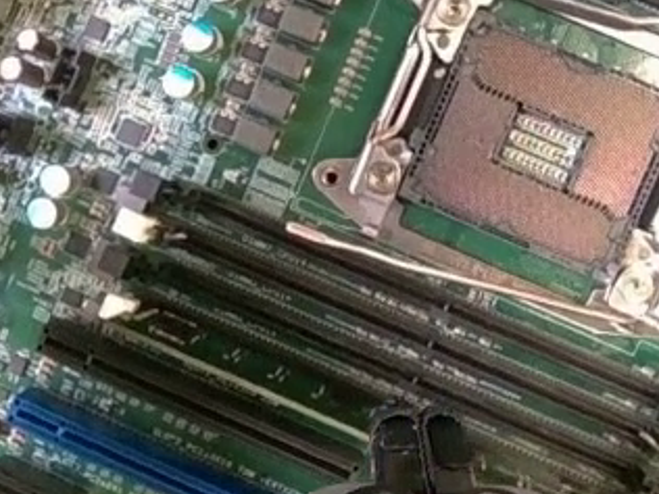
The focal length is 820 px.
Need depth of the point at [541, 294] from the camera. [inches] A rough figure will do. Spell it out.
eight inches
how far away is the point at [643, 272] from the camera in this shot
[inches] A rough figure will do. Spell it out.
eight inches
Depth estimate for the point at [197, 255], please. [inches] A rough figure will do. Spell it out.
nine inches
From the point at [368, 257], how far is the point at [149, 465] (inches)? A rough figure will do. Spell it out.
three inches
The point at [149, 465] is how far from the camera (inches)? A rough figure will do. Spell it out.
nine inches
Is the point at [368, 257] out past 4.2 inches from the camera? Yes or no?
yes
